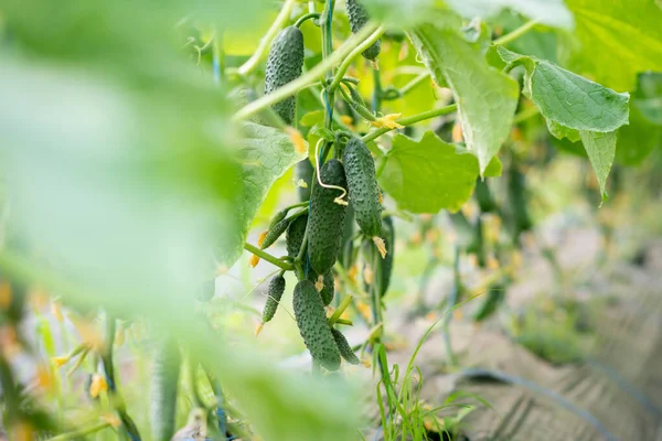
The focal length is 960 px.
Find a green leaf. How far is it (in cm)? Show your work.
Location: (469, 85)
Endpoints: (434, 24), (502, 142)
Span in pixels = sqrt((502 - 434)^2 + (142 - 24)^2) = 136 px
Actual span ≈ 11.1 cm
Depth = focal length * actual span / span in pixels = 960 * 11.1 / 136 = 78.4 cm
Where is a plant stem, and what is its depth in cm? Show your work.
Location: (306, 76)
Endpoints: (235, 121), (377, 27)
Span in pixels = sqrt((377 - 235)^2 + (121 - 27)^2) = 170 px
Actual span ≈ 13.2 cm
Depth = focal length * actual span / span in pixels = 960 * 13.2 / 170 = 74.5 cm
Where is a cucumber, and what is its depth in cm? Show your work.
Location: (326, 218)
Endpoints: (320, 273), (332, 159)
Span in pixels = sqrt((332 - 320)^2 + (273 - 159)^2) = 115 px
Actual span ≈ 10.1 cm
Depth = focal length * actual span / span in pixels = 960 * 10.1 / 115 = 84.3 cm
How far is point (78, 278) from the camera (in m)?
0.47
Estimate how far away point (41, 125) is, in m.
0.49
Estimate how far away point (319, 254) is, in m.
0.83
